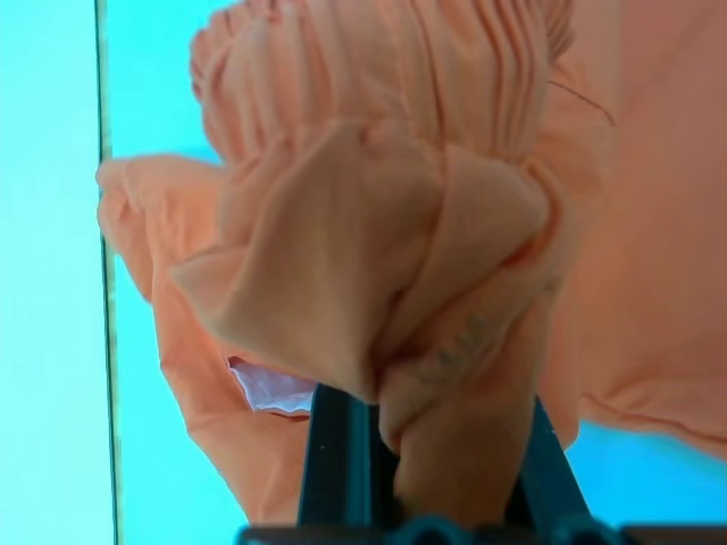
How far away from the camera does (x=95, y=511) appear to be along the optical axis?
0.767 feet

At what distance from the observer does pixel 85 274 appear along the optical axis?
277 millimetres

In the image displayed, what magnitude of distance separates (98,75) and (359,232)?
0.35m

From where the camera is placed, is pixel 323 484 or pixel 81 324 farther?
pixel 81 324

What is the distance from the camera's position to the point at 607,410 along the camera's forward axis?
178 mm

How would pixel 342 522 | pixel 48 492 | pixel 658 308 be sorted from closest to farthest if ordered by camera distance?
pixel 342 522 < pixel 658 308 < pixel 48 492

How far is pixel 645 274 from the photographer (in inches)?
6.90

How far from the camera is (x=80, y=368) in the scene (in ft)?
0.85

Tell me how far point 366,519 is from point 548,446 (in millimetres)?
29

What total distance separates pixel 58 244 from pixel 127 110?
0.331 feet

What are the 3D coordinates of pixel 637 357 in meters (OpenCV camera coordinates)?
(0.108, 0.033, 0.175)

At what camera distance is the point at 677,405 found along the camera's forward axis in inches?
6.78

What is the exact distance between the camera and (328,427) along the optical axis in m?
0.07

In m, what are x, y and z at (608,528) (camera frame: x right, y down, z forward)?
(0.033, 0.035, 0.060)

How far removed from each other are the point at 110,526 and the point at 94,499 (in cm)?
1.8

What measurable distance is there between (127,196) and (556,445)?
191 mm

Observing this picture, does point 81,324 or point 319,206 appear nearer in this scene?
point 319,206

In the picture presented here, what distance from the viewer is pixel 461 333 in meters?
0.06

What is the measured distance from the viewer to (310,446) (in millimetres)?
66

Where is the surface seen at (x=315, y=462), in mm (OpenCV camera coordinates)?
(-7, 28, 66)

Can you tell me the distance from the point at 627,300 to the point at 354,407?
151 millimetres

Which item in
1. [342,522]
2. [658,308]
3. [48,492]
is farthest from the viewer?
[48,492]

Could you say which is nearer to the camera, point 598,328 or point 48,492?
point 598,328
